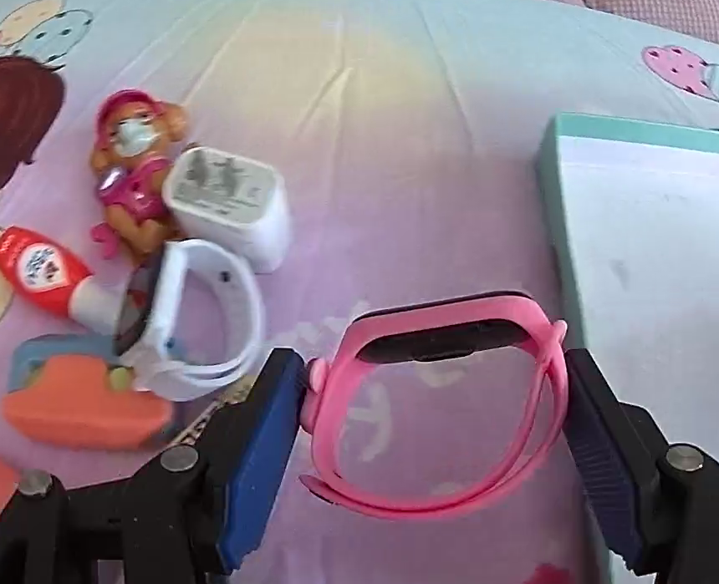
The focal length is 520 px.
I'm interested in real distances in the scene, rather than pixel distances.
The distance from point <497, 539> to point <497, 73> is 230 millimetres.
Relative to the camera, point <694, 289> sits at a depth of 195 millimetres.
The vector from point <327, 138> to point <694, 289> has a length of 184 millimetres.
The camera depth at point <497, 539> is 158 millimetres.
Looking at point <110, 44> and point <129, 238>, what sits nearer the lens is point <129, 238>.
